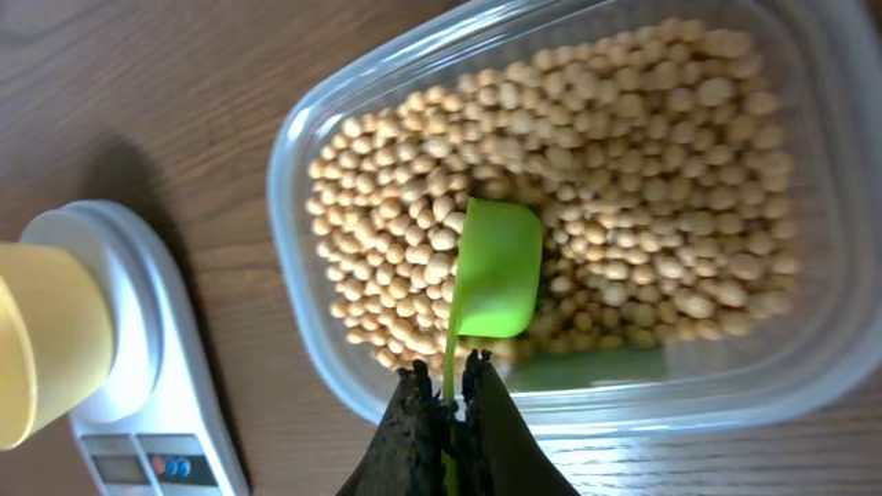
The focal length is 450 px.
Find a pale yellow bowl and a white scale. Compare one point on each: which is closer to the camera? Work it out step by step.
Pale yellow bowl: at (57, 328), depth ≈ 23.3 cm
White scale: at (152, 436), depth ≈ 29.6 cm
Compare the depths: 23.3 < 29.6
Closer: pale yellow bowl
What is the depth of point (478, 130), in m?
0.140
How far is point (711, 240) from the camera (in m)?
0.124
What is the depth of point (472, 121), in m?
0.140
